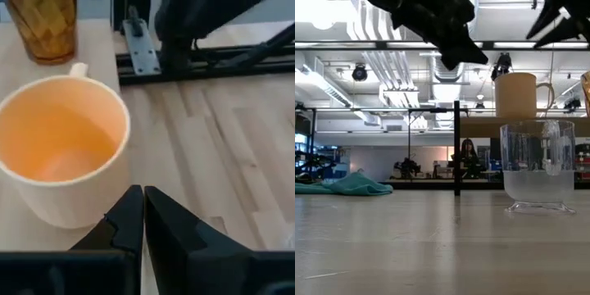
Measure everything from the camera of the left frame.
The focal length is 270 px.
Compare the depth of the mug at pixel column 59, row 151 and point column 60, row 30; which is closer to the camera? Should be the mug at pixel column 59, row 151.
Guess how far point column 181, row 45 is from the lens. About 19.3 in.
Depth to point column 154, row 117, please. 18.9 in, roughly.
